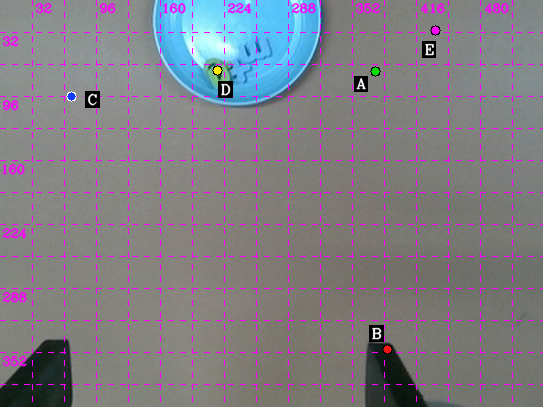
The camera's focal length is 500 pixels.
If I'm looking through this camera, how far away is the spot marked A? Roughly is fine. It's roughly 61 centimeters from the lens.
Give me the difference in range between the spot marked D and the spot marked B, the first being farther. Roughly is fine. Just about 45 centimeters.
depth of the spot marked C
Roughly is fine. Maybe 62 centimeters.
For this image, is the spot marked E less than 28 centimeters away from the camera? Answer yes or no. no
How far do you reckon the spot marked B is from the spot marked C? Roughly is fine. Straight line: 59 centimeters.
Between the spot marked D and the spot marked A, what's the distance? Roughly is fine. About 19 centimeters.
